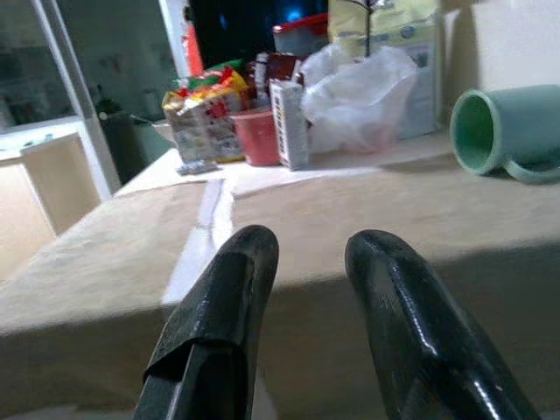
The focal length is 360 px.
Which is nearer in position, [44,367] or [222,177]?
[44,367]

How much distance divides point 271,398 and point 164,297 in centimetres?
13.4

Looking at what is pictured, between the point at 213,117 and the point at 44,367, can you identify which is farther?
the point at 213,117

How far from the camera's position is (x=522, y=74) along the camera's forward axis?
404mm

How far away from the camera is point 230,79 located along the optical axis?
62.4 cm

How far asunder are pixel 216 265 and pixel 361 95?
1.348ft

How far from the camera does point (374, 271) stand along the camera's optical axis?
82 mm

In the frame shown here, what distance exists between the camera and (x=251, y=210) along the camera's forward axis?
1.313 ft

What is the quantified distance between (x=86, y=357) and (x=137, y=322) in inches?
2.07

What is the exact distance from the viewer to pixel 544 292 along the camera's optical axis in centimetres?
27.0

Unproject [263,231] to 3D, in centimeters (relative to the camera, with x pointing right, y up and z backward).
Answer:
(-0.5, -0.5, -9.8)

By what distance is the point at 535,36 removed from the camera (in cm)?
37.7

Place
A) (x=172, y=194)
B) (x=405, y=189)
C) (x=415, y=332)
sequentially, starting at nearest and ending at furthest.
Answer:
(x=415, y=332)
(x=405, y=189)
(x=172, y=194)

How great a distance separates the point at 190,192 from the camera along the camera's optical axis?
508 millimetres

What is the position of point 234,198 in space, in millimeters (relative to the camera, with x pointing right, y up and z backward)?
(-62, 17, -452)

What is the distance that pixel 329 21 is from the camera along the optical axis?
518 mm

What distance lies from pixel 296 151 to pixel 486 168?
0.249 meters
